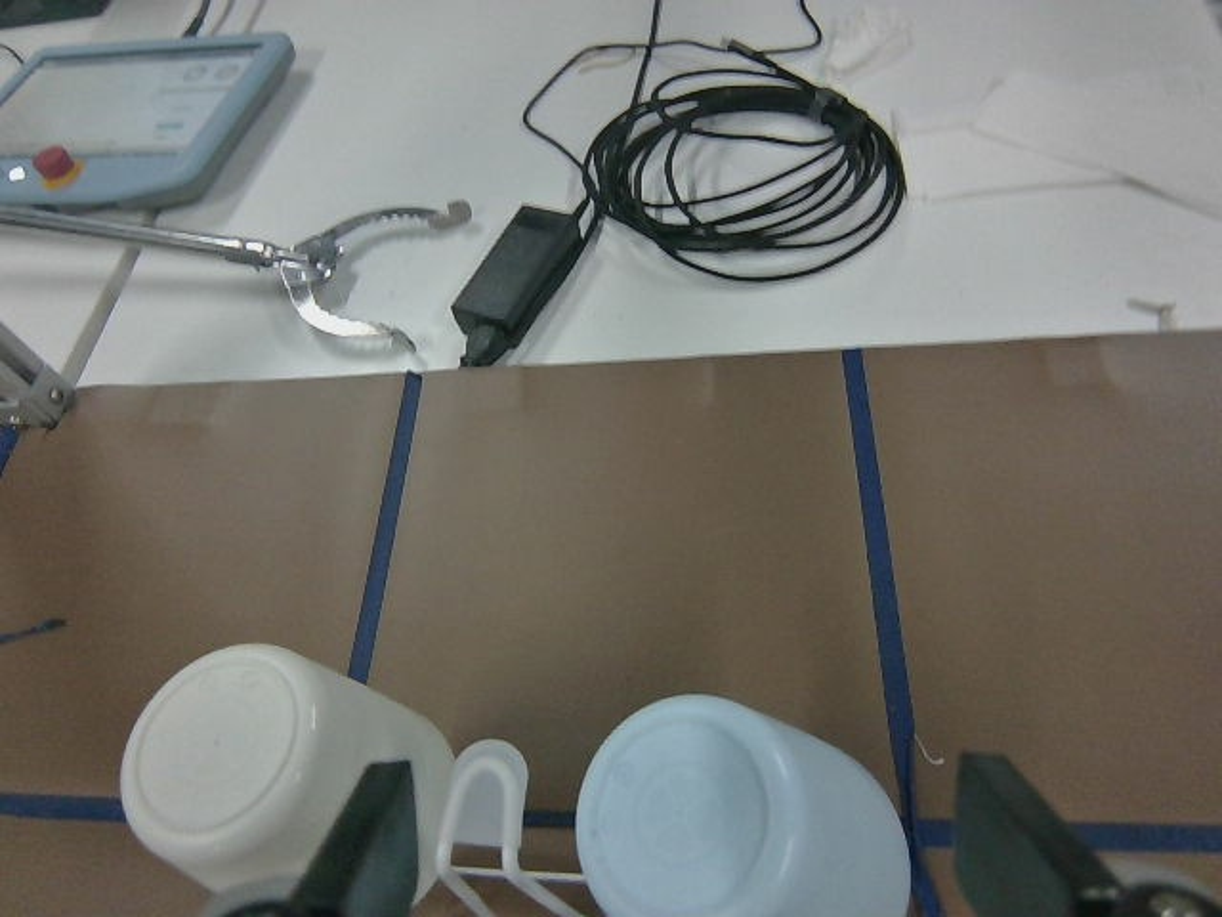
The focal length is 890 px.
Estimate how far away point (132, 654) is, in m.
0.432
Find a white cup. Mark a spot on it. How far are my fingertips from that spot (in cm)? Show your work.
Where the fingertips would meet: pixel (680, 778), depth: about 16.0 cm
White cup: pixel (252, 746), depth: about 22.4 cm
Ahead = object depth - fingertip depth = 22.4 - 16.0 = 6.4 cm
Right of the fingertips: about -10.3 cm
Down from the fingertips: about 1.5 cm
Straight-line distance = sqrt(ahead^2 + right^2 + down^2) = sqrt(6.4^2 + (-10.3)^2 + 1.5^2) = 12.2 cm
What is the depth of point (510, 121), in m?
0.745
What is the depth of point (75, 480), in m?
0.496
